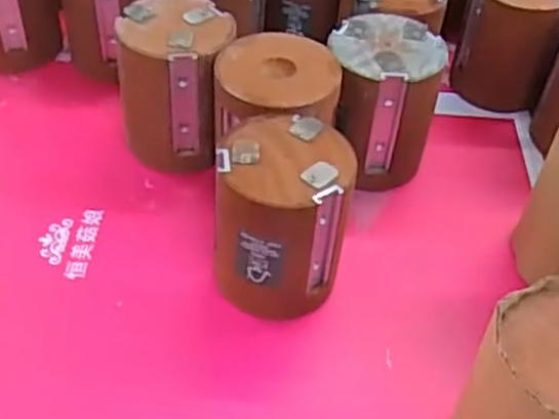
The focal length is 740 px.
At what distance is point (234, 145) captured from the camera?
41.0 centimetres

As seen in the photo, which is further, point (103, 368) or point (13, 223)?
point (13, 223)

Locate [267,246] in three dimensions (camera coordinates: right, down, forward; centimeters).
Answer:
(-0.7, 2.0, 40.6)

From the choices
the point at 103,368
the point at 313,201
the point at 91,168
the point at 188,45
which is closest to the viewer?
the point at 313,201

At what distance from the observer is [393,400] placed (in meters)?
0.426

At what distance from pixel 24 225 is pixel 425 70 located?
282mm

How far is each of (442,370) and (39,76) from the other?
1.302 ft

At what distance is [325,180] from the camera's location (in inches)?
15.78

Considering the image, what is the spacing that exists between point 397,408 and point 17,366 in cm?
22.0

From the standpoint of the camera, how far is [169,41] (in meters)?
0.476

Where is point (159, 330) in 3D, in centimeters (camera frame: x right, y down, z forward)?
(-7.3, 7.4, 45.1)

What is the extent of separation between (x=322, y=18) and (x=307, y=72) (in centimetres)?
13.7

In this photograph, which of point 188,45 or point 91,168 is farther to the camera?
point 91,168

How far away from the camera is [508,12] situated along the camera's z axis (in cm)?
53.8

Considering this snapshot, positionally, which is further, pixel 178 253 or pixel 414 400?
pixel 178 253

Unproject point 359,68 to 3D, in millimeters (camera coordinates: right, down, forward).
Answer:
(51, -90, 471)

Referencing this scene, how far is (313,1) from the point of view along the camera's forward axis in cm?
57.3

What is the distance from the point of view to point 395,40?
493mm

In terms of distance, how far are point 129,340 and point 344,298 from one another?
13.6 cm

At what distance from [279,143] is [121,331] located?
15.0 cm

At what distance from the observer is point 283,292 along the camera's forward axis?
16.96 inches

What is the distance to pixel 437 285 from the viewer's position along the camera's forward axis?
48.1cm

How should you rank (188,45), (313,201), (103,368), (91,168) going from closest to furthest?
(313,201) < (103,368) < (188,45) < (91,168)
